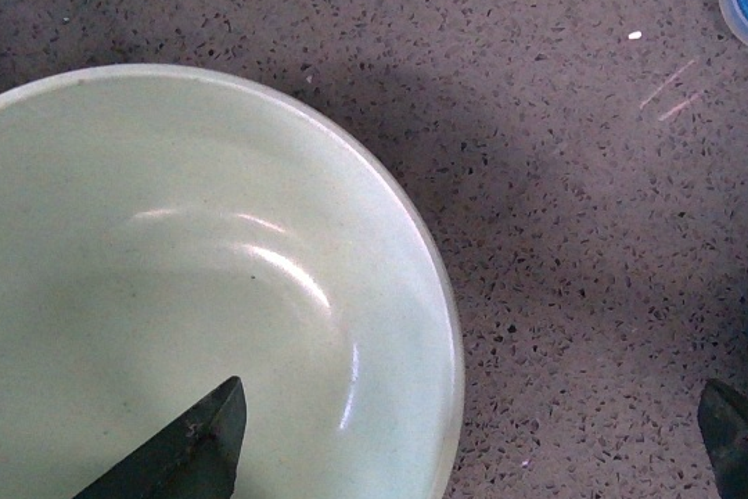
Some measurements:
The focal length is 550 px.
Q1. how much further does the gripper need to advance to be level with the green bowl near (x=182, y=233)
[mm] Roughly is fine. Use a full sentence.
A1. Moving straight along its axis, the tool tip reaches the level of the green bowl near (x=182, y=233) after 69 mm.

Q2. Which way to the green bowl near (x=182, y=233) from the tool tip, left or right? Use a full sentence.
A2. Relative to my fingers, the green bowl near (x=182, y=233) is on my left.

